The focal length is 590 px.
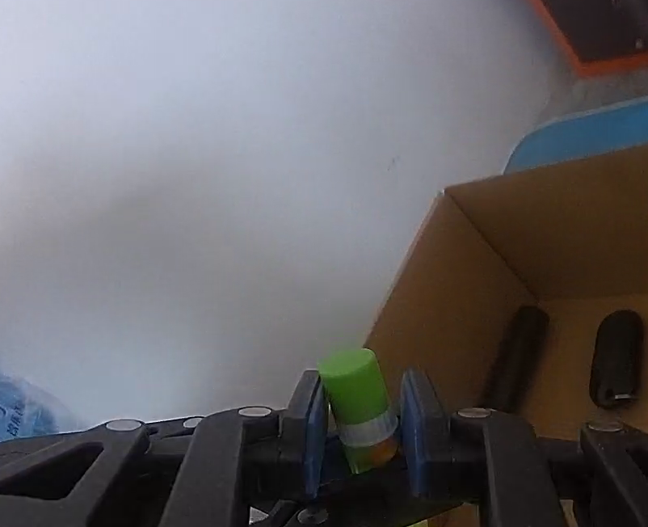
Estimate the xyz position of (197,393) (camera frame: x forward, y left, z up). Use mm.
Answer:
(869, 188, -191)

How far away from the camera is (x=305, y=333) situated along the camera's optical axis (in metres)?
0.980

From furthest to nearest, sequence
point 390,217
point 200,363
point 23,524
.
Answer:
1. point 390,217
2. point 200,363
3. point 23,524

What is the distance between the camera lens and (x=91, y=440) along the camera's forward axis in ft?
0.283

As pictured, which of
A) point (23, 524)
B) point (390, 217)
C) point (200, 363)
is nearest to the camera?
point (23, 524)

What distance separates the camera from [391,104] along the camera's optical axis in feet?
3.582

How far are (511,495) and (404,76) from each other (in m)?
1.117

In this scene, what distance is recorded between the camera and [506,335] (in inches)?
14.30

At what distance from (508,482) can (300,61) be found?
0.979 metres

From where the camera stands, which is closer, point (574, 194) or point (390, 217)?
point (574, 194)

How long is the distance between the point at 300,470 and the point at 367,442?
44 mm

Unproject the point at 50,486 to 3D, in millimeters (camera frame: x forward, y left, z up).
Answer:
(77, 40, -32)

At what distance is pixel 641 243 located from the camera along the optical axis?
28.3cm

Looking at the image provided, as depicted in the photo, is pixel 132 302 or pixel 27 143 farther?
pixel 132 302

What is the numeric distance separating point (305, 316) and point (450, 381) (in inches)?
25.61

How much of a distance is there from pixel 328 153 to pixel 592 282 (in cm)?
72.1

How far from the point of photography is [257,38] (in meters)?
0.932

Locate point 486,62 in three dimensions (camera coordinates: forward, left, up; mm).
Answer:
(1243, -352, 440)

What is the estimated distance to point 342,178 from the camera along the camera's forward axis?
3.370 feet

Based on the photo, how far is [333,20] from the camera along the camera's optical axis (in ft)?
3.340

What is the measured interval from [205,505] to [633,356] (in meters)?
0.291

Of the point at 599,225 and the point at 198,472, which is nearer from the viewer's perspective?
the point at 198,472

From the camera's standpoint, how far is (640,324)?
30.8cm
